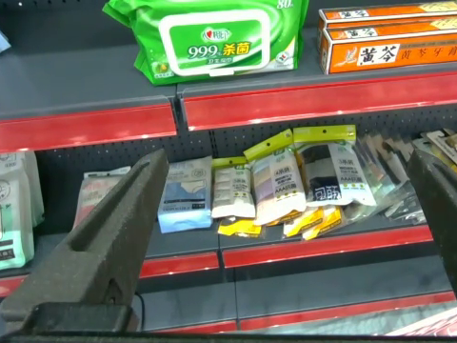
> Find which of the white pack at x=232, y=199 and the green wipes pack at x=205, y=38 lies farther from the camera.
the white pack
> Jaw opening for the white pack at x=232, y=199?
8.7 cm
